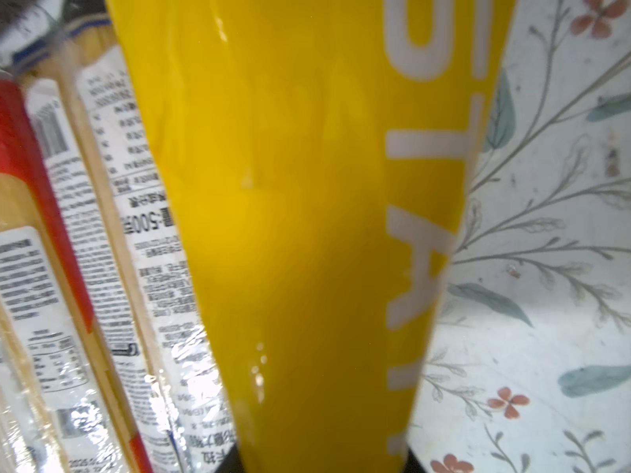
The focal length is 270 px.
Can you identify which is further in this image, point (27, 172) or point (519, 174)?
point (27, 172)

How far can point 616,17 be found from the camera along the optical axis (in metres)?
0.08

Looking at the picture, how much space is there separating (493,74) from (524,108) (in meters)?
0.02

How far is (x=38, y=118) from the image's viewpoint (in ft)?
0.41

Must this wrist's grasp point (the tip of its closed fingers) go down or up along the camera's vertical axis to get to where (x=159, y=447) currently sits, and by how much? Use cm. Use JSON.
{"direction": "down", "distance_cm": 6.0}

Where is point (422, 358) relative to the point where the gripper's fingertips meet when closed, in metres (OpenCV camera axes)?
(0.048, 0.004, 0.026)

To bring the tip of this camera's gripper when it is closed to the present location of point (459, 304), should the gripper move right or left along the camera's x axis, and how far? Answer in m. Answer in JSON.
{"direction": "right", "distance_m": 0.060}

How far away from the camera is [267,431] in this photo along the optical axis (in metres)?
0.06

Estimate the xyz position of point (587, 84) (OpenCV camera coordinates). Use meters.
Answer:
(0.090, -0.047, 0.084)

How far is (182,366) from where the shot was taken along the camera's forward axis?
0.13 meters

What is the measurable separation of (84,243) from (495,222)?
18.7 centimetres

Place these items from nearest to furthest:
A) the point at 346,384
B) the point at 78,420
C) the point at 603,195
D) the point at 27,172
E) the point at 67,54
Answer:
the point at 346,384, the point at 603,195, the point at 67,54, the point at 27,172, the point at 78,420

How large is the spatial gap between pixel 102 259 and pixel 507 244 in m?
0.18

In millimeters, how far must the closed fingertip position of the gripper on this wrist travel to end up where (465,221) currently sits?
80

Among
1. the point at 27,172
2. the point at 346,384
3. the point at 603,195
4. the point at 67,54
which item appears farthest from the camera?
the point at 27,172

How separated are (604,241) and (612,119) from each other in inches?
1.55

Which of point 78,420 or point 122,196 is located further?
point 78,420

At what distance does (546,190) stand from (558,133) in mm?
19

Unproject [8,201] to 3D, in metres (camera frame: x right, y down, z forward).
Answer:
(-0.164, -0.018, 0.145)

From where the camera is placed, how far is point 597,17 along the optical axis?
0.08 m

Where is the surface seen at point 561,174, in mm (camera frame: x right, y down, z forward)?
(88, -21, 92)

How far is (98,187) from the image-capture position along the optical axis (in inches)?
4.83

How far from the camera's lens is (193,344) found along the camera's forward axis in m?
0.13

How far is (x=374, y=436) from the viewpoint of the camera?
6.2 cm

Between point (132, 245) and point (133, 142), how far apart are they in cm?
4.3

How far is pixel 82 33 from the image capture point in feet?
0.35

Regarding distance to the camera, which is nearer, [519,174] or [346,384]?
[346,384]
